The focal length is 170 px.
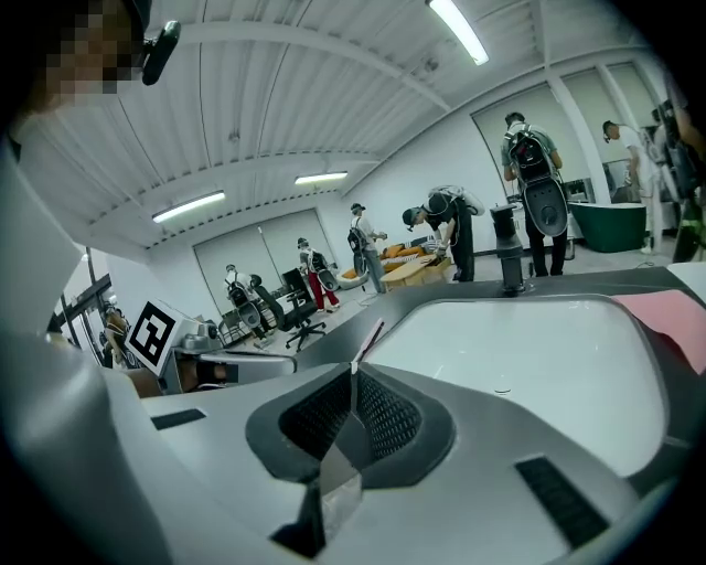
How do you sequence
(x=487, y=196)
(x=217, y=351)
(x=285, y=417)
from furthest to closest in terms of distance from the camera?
1. (x=487, y=196)
2. (x=217, y=351)
3. (x=285, y=417)

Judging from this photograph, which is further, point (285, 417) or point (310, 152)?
point (310, 152)

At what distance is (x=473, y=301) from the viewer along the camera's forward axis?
34.2 cm

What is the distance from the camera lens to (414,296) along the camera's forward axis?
1.650 feet

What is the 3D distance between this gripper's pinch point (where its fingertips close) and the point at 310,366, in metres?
0.283

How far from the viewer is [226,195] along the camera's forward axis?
261.9cm

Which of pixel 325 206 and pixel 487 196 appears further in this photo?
pixel 325 206

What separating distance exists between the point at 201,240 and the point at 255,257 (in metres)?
1.410

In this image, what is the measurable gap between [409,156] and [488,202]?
73.61 inches

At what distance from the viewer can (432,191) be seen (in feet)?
6.077

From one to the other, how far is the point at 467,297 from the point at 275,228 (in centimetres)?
470.3

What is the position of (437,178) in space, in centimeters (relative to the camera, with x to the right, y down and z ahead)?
(168.2, -209.1, 282.4)

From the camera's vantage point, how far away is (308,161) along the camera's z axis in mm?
2547

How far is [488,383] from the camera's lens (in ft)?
0.504

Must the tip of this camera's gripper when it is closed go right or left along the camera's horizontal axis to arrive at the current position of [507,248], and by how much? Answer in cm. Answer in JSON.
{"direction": "right", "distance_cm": 29.5}

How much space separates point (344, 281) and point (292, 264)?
1.545 metres

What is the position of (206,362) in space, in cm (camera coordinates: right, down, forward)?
(-14.7, 8.0, 12.6)

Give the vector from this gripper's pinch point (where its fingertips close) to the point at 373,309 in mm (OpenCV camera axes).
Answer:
(70, 32, 414)

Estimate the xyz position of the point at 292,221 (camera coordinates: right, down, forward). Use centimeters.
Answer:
(-168.6, -171.8, 437.4)

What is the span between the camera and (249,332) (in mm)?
3299

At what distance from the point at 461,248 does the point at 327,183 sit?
3812mm

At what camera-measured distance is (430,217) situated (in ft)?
6.166

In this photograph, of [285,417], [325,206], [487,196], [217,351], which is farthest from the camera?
[325,206]

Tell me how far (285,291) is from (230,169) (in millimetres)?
3004

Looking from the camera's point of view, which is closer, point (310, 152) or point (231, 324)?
point (310, 152)

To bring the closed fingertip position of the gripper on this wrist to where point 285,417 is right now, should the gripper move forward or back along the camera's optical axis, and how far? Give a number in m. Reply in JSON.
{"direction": "back", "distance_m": 0.057}

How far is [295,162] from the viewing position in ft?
7.952
